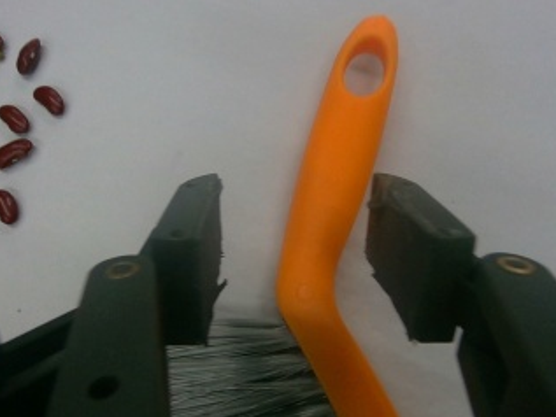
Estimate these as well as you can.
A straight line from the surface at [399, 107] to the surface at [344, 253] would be 61 millimeters long.
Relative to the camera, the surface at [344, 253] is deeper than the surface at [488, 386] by 75 millimeters.
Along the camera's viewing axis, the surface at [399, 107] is 150 millimeters out.
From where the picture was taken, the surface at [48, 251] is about 143 millimeters away.
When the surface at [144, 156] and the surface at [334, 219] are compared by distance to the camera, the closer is the surface at [334, 219].
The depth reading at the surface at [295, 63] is 156 millimeters.
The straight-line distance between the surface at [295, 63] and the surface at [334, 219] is 71 millimeters.
